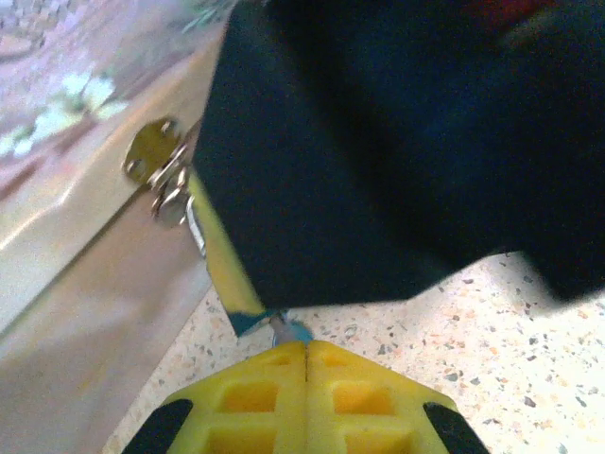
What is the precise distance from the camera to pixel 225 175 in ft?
0.240

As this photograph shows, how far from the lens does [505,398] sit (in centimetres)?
12.5

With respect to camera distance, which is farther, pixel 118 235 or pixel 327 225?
pixel 118 235

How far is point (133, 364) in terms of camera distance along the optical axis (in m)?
0.136

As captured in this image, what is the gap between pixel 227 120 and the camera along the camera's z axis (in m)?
0.070

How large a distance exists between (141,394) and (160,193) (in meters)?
0.082

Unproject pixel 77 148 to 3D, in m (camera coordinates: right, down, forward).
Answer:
(-0.058, -0.020, 0.093)

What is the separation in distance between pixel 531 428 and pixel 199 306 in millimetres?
129

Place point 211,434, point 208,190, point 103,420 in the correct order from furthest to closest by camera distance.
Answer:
point 103,420 → point 208,190 → point 211,434

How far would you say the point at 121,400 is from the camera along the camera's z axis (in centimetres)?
13.6

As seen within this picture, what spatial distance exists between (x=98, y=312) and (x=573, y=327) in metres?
0.163

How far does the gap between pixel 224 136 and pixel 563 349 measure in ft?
0.456

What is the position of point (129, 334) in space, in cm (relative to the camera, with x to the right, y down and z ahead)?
(-6.0, 3.7, 12.7)

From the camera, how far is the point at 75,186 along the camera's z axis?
0.286 feet

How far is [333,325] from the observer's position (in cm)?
14.6

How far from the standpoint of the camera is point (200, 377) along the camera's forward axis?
0.140 metres

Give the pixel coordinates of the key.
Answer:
[277, 323]

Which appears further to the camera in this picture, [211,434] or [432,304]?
[432,304]
